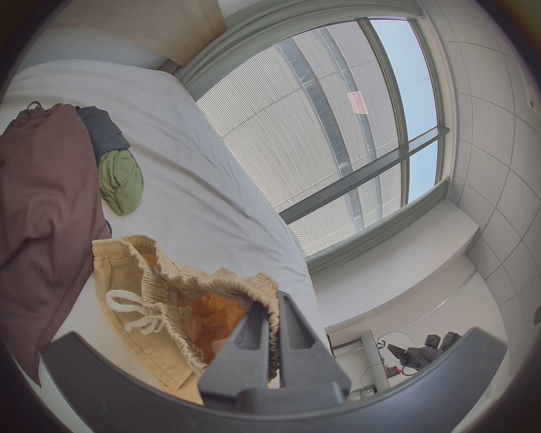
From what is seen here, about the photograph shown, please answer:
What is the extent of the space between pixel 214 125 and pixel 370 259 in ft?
7.998

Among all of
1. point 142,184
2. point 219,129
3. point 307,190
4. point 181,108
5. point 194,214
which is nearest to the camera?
point 142,184

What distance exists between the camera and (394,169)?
52.24 inches

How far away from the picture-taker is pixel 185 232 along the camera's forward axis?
329 millimetres

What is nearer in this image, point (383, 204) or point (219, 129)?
point (219, 129)

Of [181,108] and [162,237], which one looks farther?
[181,108]

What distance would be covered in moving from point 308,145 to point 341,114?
41.9 cm

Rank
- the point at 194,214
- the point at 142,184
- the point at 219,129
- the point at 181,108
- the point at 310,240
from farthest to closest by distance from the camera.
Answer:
1. the point at 310,240
2. the point at 219,129
3. the point at 181,108
4. the point at 194,214
5. the point at 142,184

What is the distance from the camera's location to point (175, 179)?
371mm

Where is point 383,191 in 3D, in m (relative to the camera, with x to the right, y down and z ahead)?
(1.383, -0.304, 1.489)

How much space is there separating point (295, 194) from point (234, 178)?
846 millimetres

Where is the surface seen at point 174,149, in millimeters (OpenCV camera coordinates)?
(-323, -229, 415)

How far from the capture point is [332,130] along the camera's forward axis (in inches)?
44.91

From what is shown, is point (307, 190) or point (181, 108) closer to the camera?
point (181, 108)

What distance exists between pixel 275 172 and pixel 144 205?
3.951 feet

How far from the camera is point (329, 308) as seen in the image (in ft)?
5.578

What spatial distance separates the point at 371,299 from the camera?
149.3 cm

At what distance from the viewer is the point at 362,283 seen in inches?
65.97

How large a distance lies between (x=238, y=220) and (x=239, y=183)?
1.063 ft

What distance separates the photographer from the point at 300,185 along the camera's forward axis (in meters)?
1.461

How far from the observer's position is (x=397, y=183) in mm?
1453

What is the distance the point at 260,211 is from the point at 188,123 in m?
0.650

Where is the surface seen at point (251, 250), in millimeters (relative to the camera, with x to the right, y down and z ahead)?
(-75, 137, 590)
